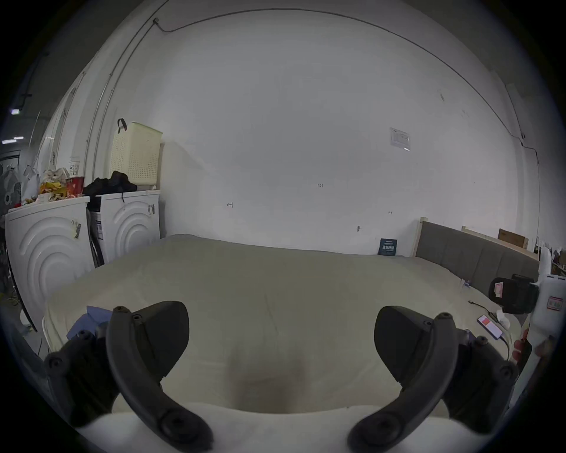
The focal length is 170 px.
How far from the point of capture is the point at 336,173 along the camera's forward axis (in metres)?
1.120

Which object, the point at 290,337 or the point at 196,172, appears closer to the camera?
the point at 290,337

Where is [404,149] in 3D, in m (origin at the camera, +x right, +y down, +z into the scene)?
(0.999, -0.648, 1.049)

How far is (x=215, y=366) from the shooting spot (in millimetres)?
262

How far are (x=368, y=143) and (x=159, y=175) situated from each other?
5.732 feet

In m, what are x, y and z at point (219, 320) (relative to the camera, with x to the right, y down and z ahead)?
(-0.183, 0.268, 0.412)

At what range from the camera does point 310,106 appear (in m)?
1.028

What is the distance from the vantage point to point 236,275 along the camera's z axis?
68.9cm

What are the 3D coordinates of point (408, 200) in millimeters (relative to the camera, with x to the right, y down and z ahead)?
(1037, -221, 1125)

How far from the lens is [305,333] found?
40.1cm

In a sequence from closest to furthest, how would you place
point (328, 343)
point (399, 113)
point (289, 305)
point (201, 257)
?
point (328, 343) → point (289, 305) → point (201, 257) → point (399, 113)

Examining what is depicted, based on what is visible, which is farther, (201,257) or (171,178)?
(171,178)

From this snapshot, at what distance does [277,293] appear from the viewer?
1.942ft

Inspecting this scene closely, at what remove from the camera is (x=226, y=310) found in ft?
1.510

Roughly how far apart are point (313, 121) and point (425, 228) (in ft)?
3.978

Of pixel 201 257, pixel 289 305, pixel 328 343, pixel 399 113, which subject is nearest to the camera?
pixel 328 343

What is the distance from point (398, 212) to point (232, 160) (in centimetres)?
135.9

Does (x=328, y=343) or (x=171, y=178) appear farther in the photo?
(x=171, y=178)

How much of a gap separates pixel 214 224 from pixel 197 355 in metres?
1.049

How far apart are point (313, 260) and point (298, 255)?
0.117 metres

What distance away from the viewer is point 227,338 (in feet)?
1.156

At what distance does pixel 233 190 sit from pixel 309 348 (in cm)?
109.2

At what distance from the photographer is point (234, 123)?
3.511 ft
